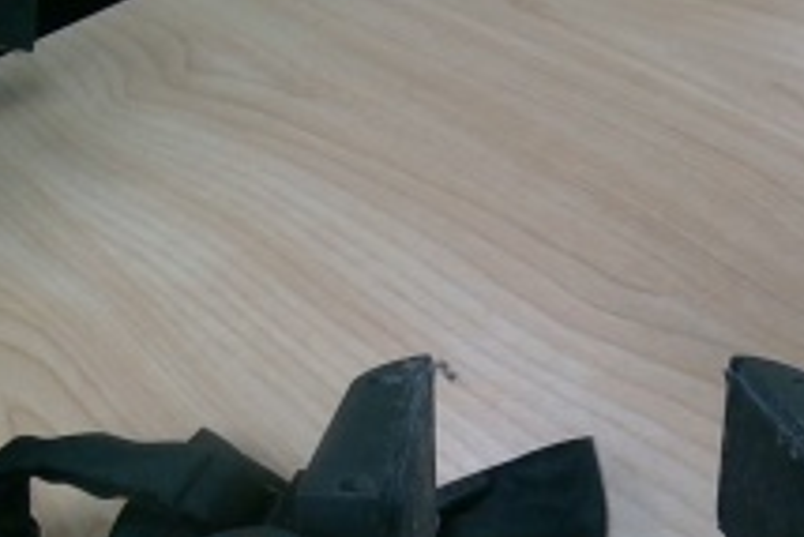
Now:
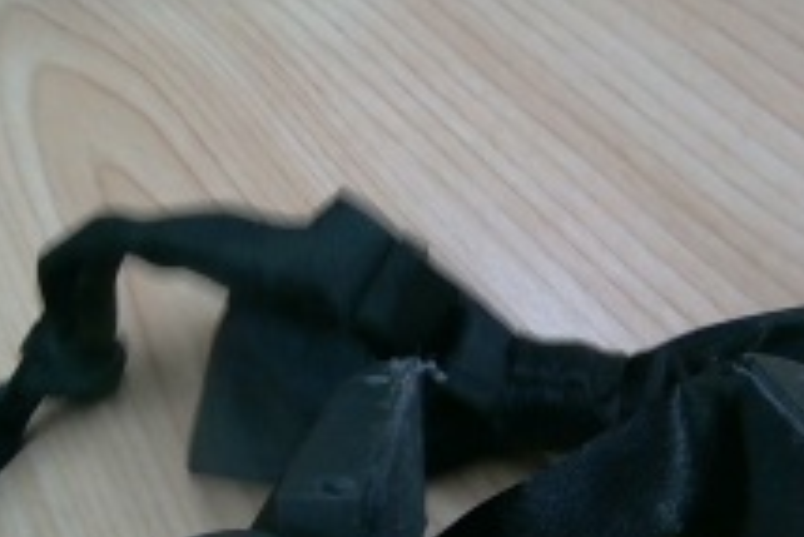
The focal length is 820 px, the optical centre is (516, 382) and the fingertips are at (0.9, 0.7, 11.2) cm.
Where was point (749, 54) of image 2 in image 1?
[494, 246]
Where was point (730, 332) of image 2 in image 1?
[487, 478]
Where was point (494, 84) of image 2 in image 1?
[306, 299]
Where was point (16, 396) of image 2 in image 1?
out of view
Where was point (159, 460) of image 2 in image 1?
out of view
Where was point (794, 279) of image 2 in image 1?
[522, 416]
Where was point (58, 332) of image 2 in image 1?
out of view
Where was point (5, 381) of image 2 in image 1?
out of view
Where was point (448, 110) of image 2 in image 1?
[272, 325]
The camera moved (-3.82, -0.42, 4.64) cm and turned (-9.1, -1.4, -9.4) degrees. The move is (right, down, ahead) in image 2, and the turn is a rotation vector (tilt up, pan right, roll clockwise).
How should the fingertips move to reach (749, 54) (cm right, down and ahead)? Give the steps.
Same point in image 1: (494, 246)
Lens distortion: small
With the camera's turn undone = (494, 246) rotated by (9.1, 1.4, 9.4) degrees = (548, 108)
Shift in x = 548 - 749 = -201 px
Pixels from centre = 548 - 516 = 32 px
Depth = (focal length * move right - pixels from centre * move ahead) / shift = (820 * (-3.82) - 32 * 4.64) / (-201) = (-3132.4 - 148.48) / (-201) = -3280.88 / (-201) = 16.3 cm
Right of the camera = (x - centre x) * depth / focal length = (749 - 516) * 16.3 / 820 = 4.6 cm
Down from the camera = (y - centre y) * depth / focal length = (54 - 382) * 16.3 / 820 = -6.5 cm
From the fingertips = (right, down, depth) - fingertips = (4.6, -6.5, 16.3) - (0.9, 0.7, 11.2) = (3.7, -7.2, 5.1) cm
Between the fingers? no
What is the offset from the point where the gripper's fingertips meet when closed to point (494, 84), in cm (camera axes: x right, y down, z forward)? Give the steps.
Same point in image 1: (306, 299)
Lens distortion: small
With the camera's turn undone = (306, 299) rotated by (9.1, 1.4, 9.4) degrees = (348, 133)
Shift in x = 348 - 494 = -146 px
Pixels from centre = 348 - 516 = -168 px
Depth = (focal length * move right - pixels from centre * move ahead) / shift = (820 * (-3.82) - (-168) * 4.64) / (-146) = (-3132.4 - (-779.52)) / (-146) = -2352.88 / (-146) = 16.1 cm
Right of the camera = (x - centre x) * depth / focal length = (494 - 516) * 16.1 / 820 = -0.4 cm
Down from the camera = (y - centre y) * depth / focal length = (84 - 382) * 16.1 / 820 = -5.9 cm
From the fingertips = (right, down, depth) - fingertips = (-0.4, -5.9, 16.1) - (0.9, 0.7, 11.2) = (-1.3, -6.6, 4.9) cm
Between the fingers? no
